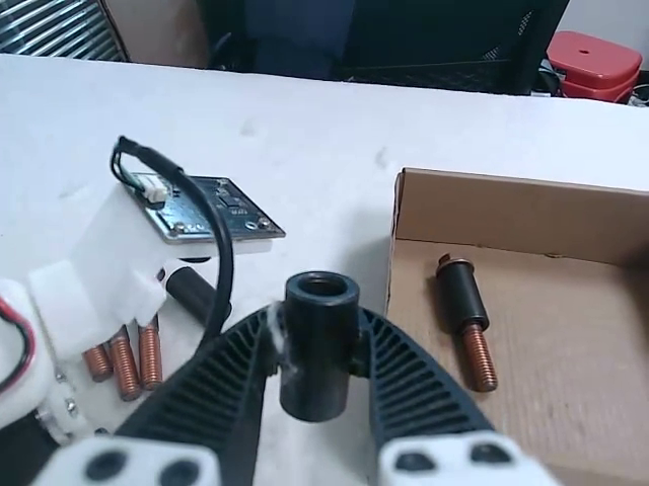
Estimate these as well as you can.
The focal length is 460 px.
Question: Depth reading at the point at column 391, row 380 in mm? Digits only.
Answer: 97

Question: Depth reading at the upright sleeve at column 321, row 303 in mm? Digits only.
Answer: 112

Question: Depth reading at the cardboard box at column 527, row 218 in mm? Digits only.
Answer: 303

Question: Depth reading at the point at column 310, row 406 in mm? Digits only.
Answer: 125

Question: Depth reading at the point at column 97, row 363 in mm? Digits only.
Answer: 237

